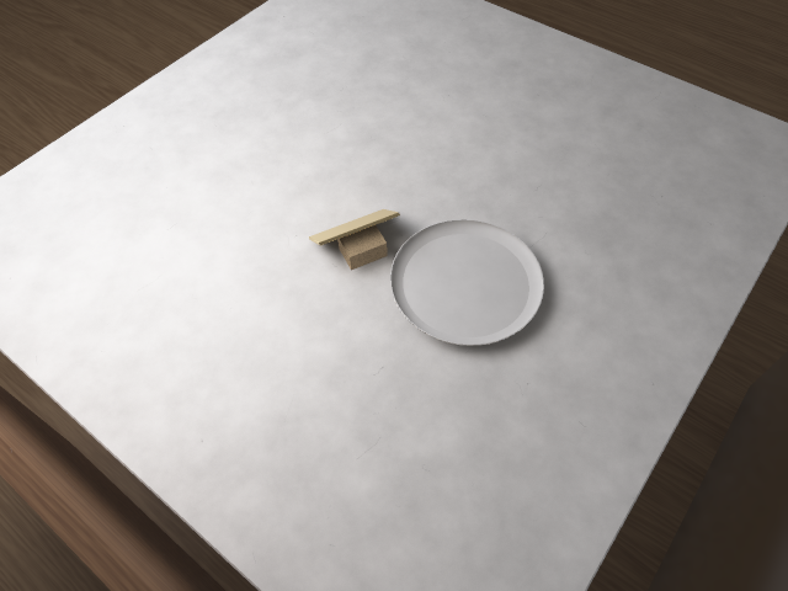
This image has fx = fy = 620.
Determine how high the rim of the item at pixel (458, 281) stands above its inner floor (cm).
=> Around 1.2 cm
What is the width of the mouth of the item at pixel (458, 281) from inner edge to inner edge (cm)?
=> Around 20.9 cm
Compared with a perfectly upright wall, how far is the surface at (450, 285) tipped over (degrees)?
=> Around 90°
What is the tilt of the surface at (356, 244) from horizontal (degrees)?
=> Around 0°
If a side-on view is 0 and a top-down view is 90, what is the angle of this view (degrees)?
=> Around 56°
